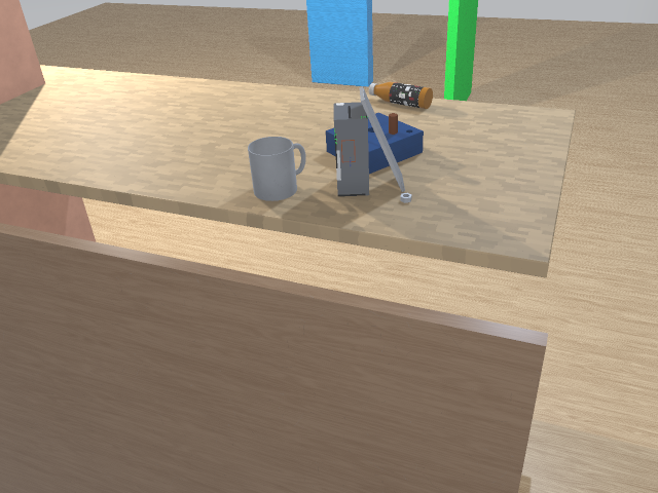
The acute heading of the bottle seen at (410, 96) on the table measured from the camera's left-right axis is 33°.
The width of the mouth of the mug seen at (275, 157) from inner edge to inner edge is 8 centimeters.
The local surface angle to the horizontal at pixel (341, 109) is 0°.
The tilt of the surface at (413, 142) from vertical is 0°.
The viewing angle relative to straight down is 56°.
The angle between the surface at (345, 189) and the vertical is 0°.
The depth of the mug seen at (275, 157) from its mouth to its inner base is 9 centimeters.
